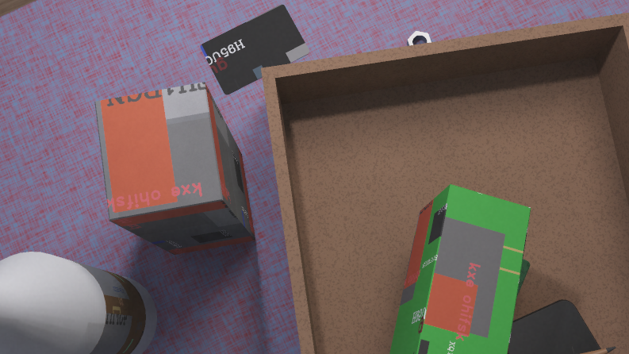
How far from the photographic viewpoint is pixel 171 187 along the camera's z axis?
0.483 metres

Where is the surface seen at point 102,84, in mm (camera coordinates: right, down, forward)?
(-191, -83, 708)

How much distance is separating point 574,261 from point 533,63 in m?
0.175

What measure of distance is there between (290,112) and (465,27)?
176 mm

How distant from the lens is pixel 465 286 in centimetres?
53.9

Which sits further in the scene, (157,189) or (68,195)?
(68,195)

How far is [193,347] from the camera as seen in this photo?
0.658m

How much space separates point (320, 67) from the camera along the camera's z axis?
2.056ft

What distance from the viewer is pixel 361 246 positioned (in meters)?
0.669

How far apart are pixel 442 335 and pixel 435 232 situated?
0.076 meters

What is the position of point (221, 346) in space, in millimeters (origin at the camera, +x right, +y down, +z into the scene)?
(-78, 142, 658)

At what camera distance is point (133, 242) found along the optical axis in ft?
2.224

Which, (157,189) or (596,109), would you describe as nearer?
(157,189)

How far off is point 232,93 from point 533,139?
0.268 meters

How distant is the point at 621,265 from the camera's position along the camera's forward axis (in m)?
0.659

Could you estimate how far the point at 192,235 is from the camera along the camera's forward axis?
58.9 centimetres

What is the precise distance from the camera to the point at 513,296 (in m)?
0.542

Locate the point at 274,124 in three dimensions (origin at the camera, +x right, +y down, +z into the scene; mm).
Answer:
(-32, -42, 618)

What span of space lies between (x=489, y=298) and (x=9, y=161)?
43.3 cm

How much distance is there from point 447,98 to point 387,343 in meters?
0.218
